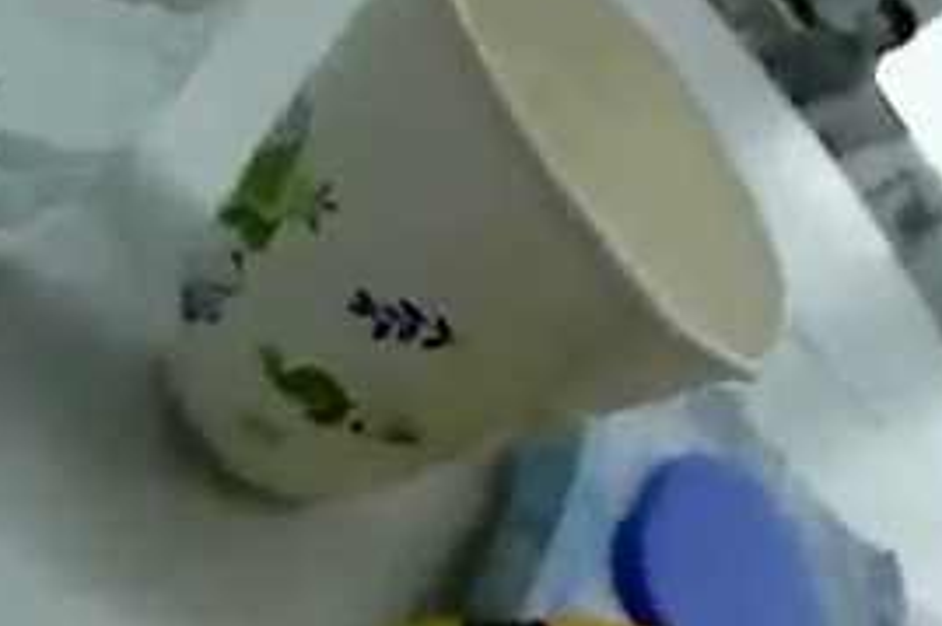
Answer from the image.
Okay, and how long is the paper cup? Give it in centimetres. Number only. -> 8.5
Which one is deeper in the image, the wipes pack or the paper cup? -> wipes pack
